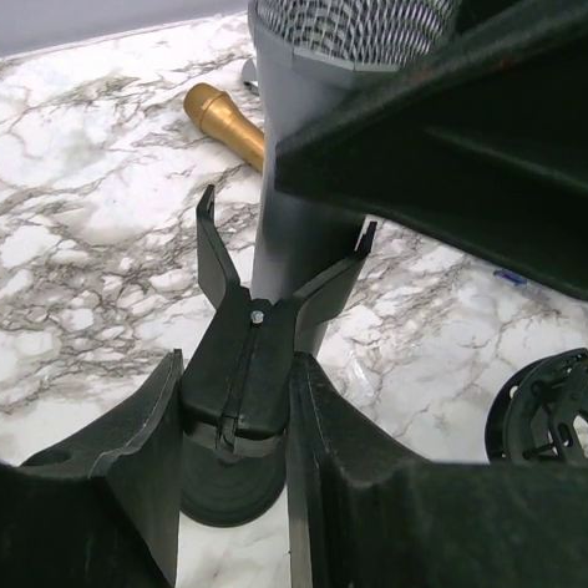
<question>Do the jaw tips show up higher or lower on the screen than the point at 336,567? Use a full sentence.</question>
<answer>In the photo, the jaw tips appear higher than the point at 336,567.</answer>
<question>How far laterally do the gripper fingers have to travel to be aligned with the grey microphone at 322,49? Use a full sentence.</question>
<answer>The side offset from the fingertips to the grey microphone at 322,49 works out to 1.8 cm to the right.</answer>
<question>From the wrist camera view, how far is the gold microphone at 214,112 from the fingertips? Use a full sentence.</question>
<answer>The separation between the fingertips and the gold microphone at 214,112 measures 43.3 cm.</answer>
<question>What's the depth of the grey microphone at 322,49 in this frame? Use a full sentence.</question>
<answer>The camera is separated from the grey microphone at 322,49 by 9.9 cm.</answer>
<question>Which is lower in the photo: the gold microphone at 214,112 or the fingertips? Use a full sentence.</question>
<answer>In the photo, the fingertips appear lower than the gold microphone at 214,112.</answer>
